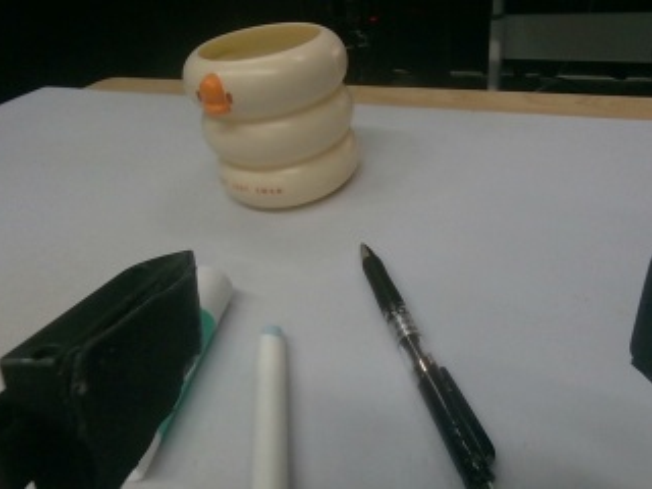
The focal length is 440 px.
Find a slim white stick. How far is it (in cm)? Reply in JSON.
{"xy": [274, 349], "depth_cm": 19.8}
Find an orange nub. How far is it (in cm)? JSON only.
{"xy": [216, 98], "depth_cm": 24.7}
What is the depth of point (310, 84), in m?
0.255
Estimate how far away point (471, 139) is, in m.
0.352
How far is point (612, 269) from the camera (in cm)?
22.5
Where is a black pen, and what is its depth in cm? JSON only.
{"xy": [465, 437], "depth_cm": 15.9}
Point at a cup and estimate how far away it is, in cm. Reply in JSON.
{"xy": [263, 74], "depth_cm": 24.3}
